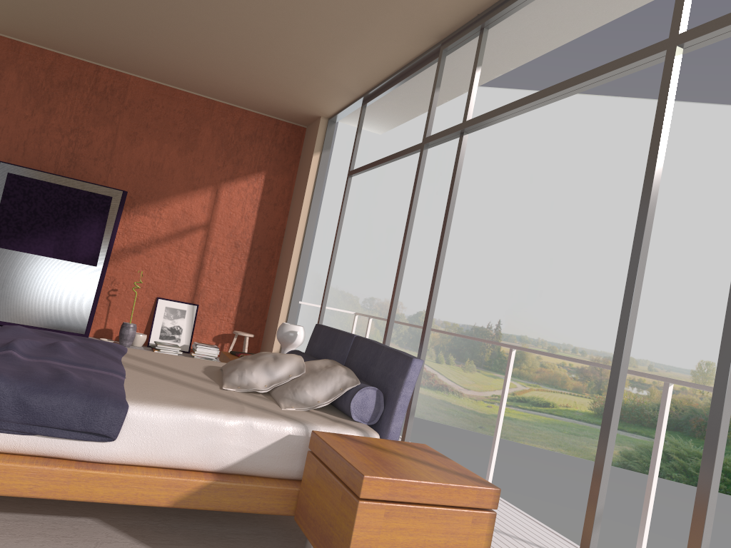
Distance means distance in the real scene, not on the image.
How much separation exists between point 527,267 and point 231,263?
674 inches

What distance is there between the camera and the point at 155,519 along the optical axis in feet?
9.46

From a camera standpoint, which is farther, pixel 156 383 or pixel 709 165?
pixel 709 165

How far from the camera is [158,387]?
3.00 metres

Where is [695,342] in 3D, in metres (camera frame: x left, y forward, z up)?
(-10.88, 20.87, -2.25)

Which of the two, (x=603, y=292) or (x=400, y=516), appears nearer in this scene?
(x=400, y=516)

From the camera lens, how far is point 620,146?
22.3m

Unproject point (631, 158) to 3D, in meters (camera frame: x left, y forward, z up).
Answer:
(-9.30, 22.15, 4.03)

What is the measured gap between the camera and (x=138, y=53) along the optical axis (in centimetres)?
621

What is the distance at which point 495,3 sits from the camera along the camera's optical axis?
13.0 feet

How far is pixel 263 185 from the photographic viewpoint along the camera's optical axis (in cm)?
745

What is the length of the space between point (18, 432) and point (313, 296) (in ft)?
74.7

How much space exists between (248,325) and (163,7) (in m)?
3.63

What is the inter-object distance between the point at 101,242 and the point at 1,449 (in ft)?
14.2

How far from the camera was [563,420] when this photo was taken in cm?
2181

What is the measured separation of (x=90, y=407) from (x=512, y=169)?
22.3m

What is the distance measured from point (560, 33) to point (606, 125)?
2009cm

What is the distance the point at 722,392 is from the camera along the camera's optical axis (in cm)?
204

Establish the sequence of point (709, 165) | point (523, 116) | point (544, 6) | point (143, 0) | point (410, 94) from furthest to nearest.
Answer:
point (523, 116), point (709, 165), point (410, 94), point (143, 0), point (544, 6)

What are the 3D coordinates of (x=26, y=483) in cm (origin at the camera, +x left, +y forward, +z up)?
(127, 237, -78)

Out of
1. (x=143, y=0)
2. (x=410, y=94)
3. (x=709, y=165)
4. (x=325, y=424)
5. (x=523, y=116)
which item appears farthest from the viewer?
(x=523, y=116)

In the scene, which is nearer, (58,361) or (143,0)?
(58,361)

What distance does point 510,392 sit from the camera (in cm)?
2244
